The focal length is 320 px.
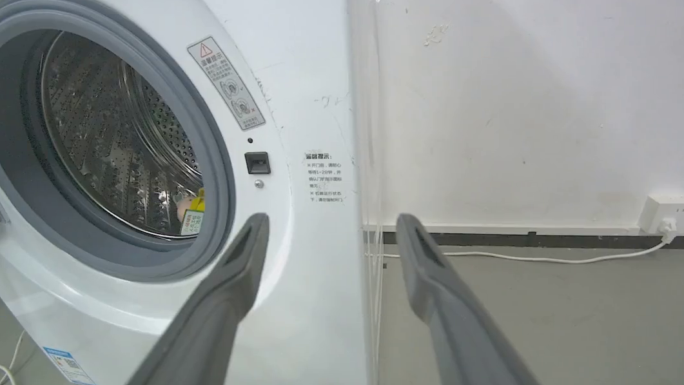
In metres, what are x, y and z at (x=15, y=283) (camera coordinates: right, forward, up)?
(-0.497, 0.431, -0.138)

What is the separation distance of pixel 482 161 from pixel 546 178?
157 millimetres

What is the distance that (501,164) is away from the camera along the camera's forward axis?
780mm

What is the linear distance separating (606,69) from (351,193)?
28.05 inches

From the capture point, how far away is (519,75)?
2.279 ft

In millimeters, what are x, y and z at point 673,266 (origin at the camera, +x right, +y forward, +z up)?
(795, 755, -176)

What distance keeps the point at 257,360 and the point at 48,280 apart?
338 mm

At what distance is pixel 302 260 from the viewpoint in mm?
317

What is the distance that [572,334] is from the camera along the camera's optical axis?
628mm

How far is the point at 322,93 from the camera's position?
241 millimetres

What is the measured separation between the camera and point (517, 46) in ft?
2.202

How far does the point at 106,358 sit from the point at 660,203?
3.933 ft

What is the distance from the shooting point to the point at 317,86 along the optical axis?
0.239 m

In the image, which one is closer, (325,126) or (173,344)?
(173,344)

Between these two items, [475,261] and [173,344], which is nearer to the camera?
[173,344]

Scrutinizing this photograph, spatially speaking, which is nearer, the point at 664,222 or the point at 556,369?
the point at 556,369

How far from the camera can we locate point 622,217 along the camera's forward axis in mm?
794
